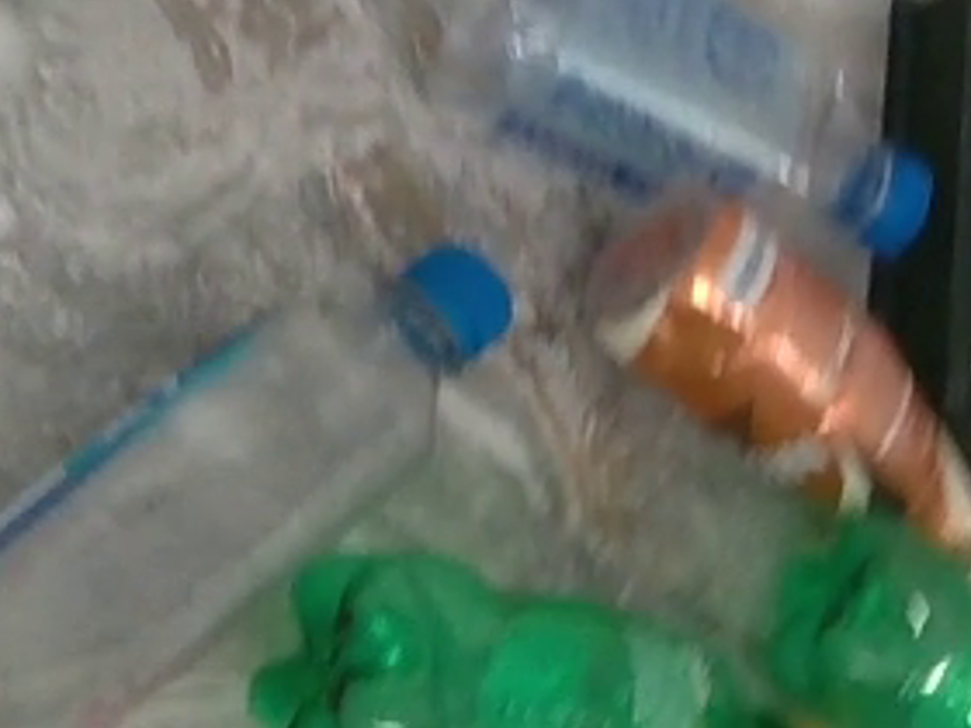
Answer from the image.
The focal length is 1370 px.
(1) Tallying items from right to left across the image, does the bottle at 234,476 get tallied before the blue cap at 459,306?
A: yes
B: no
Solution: B: no
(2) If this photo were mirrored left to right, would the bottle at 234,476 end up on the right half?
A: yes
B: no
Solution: A: yes
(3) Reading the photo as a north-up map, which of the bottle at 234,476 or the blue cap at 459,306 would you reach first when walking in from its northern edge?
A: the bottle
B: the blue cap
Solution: B: the blue cap
